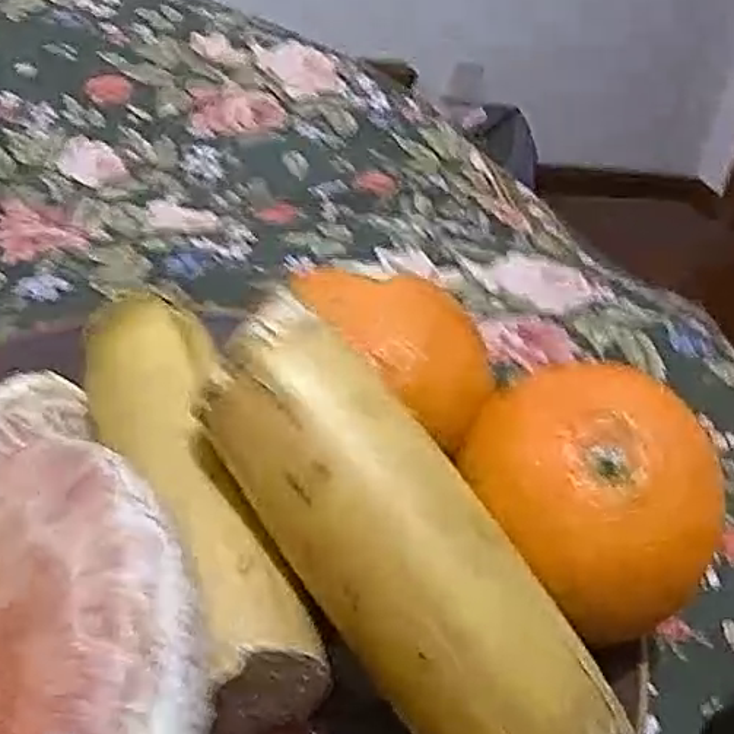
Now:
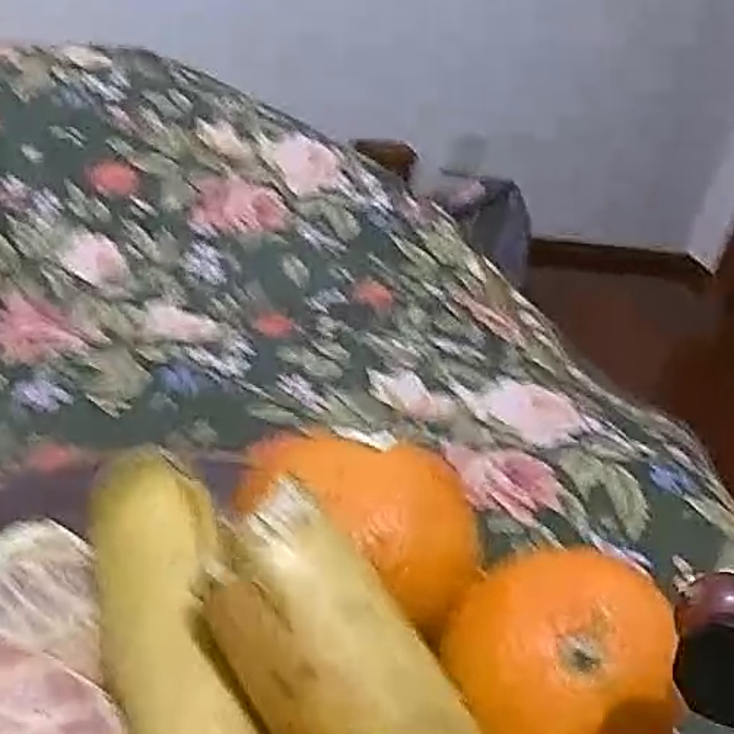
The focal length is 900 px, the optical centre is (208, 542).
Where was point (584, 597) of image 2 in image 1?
[605, 405]
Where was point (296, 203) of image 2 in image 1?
[294, 106]
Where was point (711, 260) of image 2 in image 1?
[718, 182]
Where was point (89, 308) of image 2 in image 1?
[90, 209]
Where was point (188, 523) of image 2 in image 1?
[186, 356]
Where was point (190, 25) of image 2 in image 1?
out of view
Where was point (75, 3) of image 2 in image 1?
out of view
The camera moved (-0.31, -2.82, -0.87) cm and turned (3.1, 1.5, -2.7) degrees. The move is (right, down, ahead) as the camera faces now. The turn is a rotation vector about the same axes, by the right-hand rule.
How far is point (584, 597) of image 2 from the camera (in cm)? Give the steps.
In image 1: (605, 405)
Lens distortion: too large to triangulate
Depth by eye: about 18.8 cm
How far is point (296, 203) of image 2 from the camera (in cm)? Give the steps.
In image 1: (294, 106)
Lens distortion: too large to triangulate
Depth by eye: about 52.7 cm
